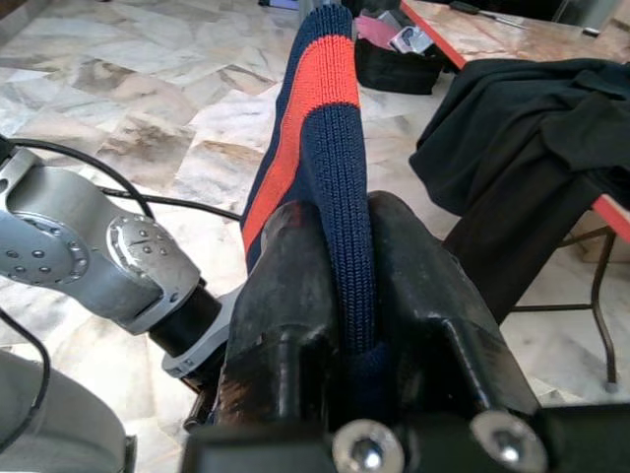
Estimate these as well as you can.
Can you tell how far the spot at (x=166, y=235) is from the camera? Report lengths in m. 0.290
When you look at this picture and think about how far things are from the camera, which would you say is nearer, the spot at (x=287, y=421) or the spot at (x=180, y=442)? spot at (x=287, y=421)
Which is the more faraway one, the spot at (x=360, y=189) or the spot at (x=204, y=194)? spot at (x=204, y=194)
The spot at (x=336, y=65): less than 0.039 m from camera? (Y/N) N
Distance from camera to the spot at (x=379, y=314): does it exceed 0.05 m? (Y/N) Y
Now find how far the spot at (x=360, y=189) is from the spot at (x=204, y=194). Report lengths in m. 1.334
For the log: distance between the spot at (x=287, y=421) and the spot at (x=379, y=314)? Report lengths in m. 0.022
